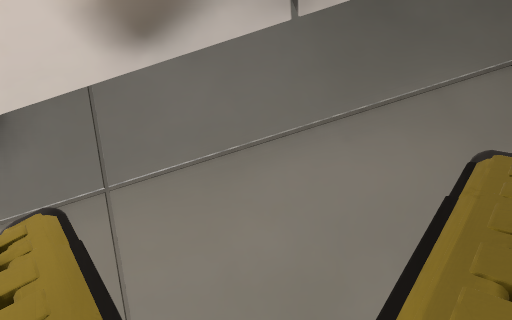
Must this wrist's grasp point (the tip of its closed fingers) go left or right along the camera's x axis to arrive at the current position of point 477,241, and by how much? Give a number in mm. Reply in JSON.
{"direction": "right", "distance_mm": 40}

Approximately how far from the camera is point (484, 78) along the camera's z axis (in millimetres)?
282

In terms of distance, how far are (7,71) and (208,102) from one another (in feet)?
0.509

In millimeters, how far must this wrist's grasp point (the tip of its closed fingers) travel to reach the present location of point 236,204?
165

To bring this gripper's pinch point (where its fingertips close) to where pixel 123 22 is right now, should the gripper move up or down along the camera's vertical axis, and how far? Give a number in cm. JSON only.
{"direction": "up", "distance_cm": 7.6}

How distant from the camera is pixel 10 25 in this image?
145 millimetres

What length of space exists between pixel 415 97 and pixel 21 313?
0.907 ft

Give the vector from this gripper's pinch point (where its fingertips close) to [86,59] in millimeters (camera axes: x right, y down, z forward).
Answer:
(-79, -64, 58)

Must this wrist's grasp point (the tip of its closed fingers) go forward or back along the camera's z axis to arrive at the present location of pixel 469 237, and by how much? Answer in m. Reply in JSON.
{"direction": "back", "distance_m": 0.042}

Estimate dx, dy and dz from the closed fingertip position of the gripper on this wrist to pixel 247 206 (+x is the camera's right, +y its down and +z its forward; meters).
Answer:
(-0.008, 0.015, 0.162)

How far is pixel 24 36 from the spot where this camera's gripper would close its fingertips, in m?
0.121

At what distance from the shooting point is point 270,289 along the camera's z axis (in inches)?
10.30

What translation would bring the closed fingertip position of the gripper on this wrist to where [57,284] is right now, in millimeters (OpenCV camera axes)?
(-45, 8, -34)

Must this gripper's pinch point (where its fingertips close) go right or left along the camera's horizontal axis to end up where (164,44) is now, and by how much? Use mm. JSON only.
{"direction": "left", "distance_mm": 45}

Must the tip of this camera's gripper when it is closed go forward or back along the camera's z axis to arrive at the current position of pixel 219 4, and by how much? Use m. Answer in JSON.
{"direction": "forward", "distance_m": 0.048}

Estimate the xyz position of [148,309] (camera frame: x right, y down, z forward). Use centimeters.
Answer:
(-7.5, 10.4, 26.8)

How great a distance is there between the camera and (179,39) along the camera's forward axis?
18.0 centimetres

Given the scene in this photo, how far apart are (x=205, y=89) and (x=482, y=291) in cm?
26.9

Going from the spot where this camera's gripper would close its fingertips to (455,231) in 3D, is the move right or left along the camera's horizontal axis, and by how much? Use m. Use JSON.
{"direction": "right", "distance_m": 0.038}

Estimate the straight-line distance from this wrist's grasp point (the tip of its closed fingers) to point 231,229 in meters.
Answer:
0.163
